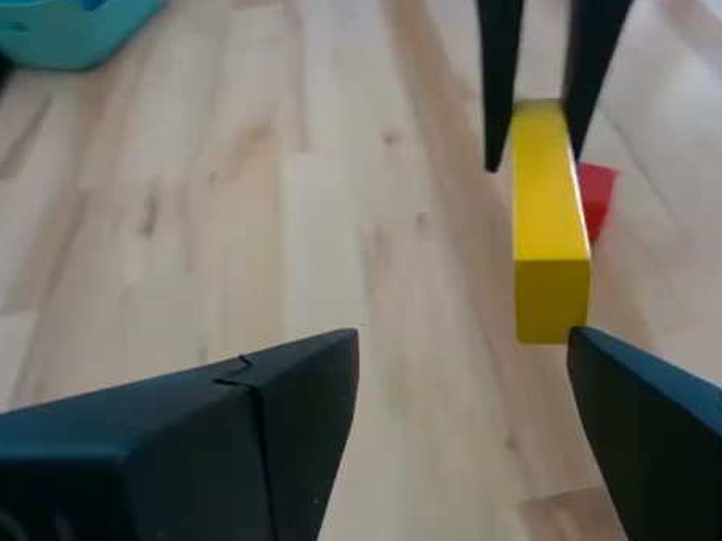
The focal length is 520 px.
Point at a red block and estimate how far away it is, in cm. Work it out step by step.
Position in the image: (597, 176)
Opposite edges: (597, 166), (597, 238)
Size in pixels = 238 − 166 = 72 px
Physical size ≈ 3.8 cm
Depth = focal length × physical size ÷ size in pixels = 520 × 3.8 ÷ 72 = 27.4 cm
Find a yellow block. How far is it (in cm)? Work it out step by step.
Position in the image: (548, 225)
Opposite edges: (514, 223), (584, 221)
Size in pixels = √((584 − 514)² + (223 − 221)²) = 70 px
Physical size ≈ 1.5 cm
Depth = focal length × physical size ÷ size in pixels = 520 × 1.5 ÷ 70 = 11.1 cm
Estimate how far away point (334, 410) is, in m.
0.087
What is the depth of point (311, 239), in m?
0.294
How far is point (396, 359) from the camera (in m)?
0.245
